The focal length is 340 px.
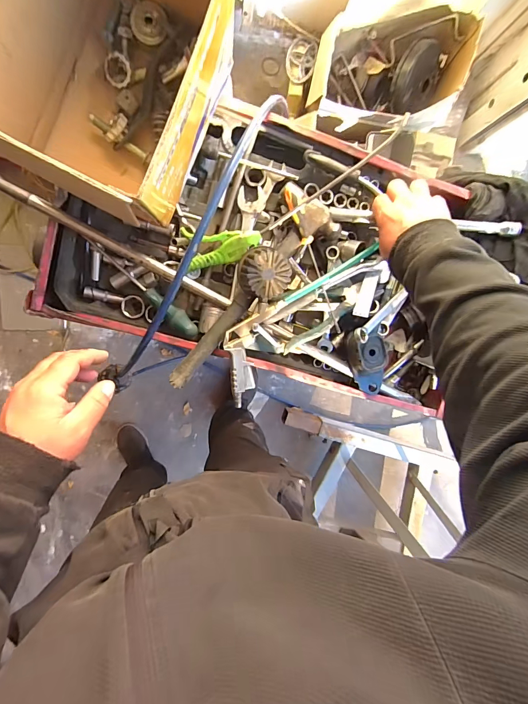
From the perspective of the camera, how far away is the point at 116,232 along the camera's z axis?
0.534 metres

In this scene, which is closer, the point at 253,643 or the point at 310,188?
the point at 253,643

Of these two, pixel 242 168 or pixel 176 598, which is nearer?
pixel 176 598

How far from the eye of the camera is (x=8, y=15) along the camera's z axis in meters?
0.337

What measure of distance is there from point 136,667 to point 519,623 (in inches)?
8.37

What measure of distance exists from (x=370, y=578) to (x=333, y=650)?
5.0 cm

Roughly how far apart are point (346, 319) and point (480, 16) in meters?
1.118

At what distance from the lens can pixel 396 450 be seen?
129.0cm

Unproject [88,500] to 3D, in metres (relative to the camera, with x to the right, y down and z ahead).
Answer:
(-0.683, 0.578, 1.341)

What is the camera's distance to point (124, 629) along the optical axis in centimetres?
22.3

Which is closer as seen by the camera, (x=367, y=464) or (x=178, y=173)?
(x=178, y=173)

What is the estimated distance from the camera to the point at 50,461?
33.7 centimetres

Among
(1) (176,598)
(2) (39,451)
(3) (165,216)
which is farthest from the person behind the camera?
(3) (165,216)

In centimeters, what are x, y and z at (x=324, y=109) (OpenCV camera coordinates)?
(18.4, -74.1, 105.1)

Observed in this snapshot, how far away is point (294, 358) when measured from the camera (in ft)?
1.981

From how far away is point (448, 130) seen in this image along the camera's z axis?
1.239m

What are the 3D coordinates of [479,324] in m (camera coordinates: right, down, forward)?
(0.220, -0.028, 0.353)

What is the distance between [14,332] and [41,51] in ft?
3.653

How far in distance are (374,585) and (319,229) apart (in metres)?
0.464

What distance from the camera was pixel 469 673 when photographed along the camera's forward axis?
0.174m

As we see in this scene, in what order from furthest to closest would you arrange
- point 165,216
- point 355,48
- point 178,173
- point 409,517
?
1. point 409,517
2. point 355,48
3. point 165,216
4. point 178,173

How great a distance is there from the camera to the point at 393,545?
1383mm

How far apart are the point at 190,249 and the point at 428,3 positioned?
3.864ft
